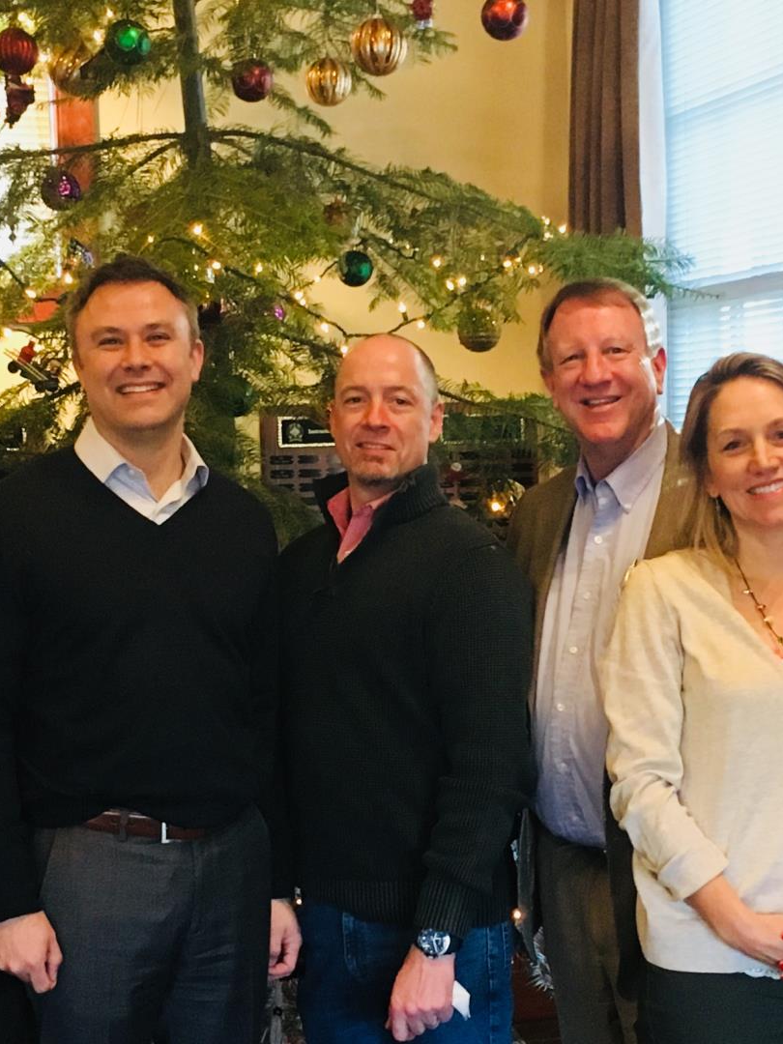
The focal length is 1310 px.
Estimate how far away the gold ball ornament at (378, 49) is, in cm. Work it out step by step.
Opposite edges: (378, 15), (378, 76)
Physical size ≈ 11.2 cm
Size in the image = 76 − 15 = 61 px
Distance from the camera = focal length × physical size / size in the image = 1310 × 11.2 / 61 = 240.5 cm
